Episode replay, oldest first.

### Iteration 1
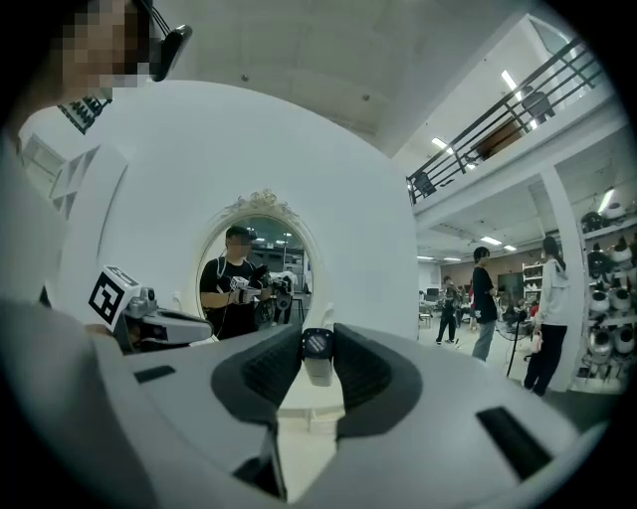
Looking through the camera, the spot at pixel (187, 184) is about 48 centimetres away.

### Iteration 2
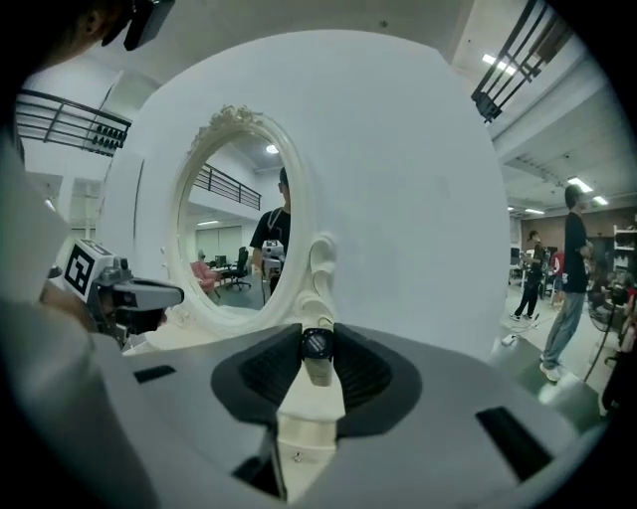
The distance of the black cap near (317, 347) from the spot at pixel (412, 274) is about 28 centimetres.
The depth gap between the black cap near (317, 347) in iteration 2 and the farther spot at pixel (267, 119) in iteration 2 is 21 centimetres.
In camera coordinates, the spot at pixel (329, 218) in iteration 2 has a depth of 31 centimetres.
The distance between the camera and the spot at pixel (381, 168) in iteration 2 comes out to 29 centimetres.
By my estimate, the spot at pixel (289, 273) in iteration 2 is 32 centimetres from the camera.
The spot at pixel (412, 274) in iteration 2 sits 29 centimetres from the camera.
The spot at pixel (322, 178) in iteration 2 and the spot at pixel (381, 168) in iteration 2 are 13 centimetres apart.
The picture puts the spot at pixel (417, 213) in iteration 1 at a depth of 269 centimetres.
